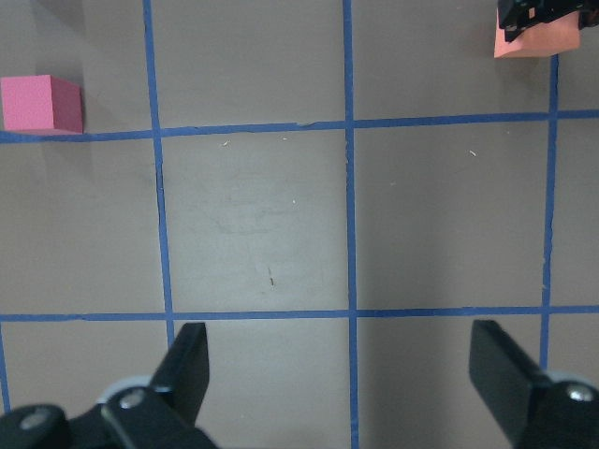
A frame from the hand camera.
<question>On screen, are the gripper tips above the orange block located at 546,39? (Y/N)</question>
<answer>N</answer>
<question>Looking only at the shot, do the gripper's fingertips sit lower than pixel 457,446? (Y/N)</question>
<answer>N</answer>
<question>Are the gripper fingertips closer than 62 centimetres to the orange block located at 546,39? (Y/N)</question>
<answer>Y</answer>
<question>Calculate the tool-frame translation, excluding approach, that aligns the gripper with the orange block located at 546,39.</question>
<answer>right: 22.6 centimetres; up: 16.3 centimetres</answer>
